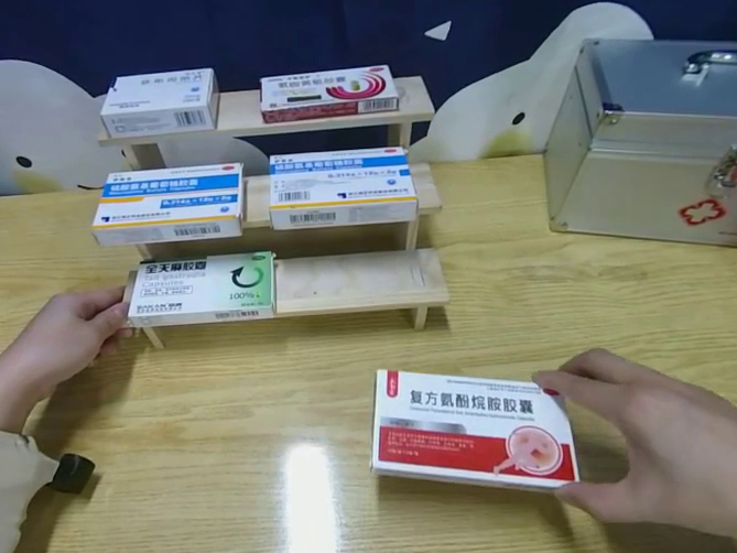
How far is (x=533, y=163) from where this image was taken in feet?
2.23

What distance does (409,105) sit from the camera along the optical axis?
1.524 ft

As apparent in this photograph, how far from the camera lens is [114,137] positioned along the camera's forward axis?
17.08 inches

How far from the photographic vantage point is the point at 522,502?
1.347 ft

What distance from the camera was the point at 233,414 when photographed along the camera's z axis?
0.45 meters

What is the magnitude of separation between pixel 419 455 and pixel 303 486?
0.11 meters

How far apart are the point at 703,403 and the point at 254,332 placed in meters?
0.35

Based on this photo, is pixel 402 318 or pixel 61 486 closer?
pixel 61 486

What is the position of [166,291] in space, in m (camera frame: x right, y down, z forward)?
(-0.177, 0.014, 0.447)

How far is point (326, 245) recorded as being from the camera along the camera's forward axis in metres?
0.58

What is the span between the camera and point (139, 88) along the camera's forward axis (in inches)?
17.28

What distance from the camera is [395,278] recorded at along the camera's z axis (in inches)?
19.01

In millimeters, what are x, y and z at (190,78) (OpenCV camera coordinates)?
(-157, -194, 446)

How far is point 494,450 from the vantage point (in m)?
0.36

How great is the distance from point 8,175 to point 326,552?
602mm

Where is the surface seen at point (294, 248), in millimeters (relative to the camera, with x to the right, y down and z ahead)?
(-82, -34, 580)

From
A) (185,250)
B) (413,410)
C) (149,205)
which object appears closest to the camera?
(413,410)

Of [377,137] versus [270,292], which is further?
[377,137]

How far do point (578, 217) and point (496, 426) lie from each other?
1.001 feet

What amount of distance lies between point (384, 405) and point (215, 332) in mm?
207

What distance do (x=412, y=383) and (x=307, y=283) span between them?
0.489 feet

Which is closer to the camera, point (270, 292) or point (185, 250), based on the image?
point (270, 292)

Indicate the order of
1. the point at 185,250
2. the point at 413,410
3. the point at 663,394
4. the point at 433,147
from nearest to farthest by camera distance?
the point at 663,394 → the point at 413,410 → the point at 185,250 → the point at 433,147
